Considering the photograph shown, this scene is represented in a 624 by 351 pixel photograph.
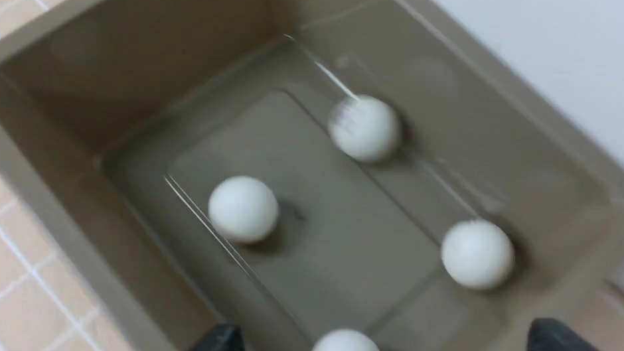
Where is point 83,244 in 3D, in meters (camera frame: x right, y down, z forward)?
(-0.101, 0.031, 0.276)

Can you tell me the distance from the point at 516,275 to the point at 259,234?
0.151 m

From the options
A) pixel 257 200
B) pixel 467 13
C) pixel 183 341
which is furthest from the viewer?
pixel 257 200

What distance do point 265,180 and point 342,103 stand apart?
0.243 feet

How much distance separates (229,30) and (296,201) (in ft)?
0.405

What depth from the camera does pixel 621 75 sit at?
25.7 centimetres

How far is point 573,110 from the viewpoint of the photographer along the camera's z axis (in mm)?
290

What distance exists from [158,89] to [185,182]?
6.4cm

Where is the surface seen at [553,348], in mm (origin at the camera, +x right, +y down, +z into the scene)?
(40, 28, 95)

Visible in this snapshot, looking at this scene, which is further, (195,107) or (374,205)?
(195,107)

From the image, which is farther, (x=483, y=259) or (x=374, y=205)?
(x=374, y=205)

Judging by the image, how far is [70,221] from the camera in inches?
11.07

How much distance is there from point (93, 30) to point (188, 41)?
0.061 meters

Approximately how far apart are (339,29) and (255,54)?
2.59 inches

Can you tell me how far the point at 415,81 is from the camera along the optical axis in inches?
14.11

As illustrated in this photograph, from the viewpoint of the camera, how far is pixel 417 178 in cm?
37.7

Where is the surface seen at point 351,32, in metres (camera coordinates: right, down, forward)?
(0.025, -0.090, 0.386)

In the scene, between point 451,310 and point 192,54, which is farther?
point 192,54

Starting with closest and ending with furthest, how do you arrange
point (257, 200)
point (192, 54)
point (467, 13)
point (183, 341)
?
point (183, 341) → point (467, 13) → point (257, 200) → point (192, 54)

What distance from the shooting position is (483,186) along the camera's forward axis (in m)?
0.363

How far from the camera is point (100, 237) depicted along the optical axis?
0.967ft

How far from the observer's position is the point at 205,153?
1.296 feet

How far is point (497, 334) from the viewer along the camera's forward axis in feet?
1.089
